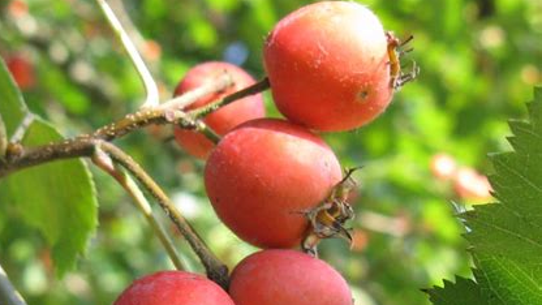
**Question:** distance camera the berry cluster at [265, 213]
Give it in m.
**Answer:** Depth: 0.181 m.

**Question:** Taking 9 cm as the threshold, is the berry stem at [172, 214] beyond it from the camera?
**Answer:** yes

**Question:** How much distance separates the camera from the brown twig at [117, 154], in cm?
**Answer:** The depth is 18.6 cm.

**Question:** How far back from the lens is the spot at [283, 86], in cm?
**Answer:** It's roughly 18.8 cm from the lens.

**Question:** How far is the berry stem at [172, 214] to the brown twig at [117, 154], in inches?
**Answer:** About 0.5 in.

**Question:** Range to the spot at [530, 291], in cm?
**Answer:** About 17.7 cm.

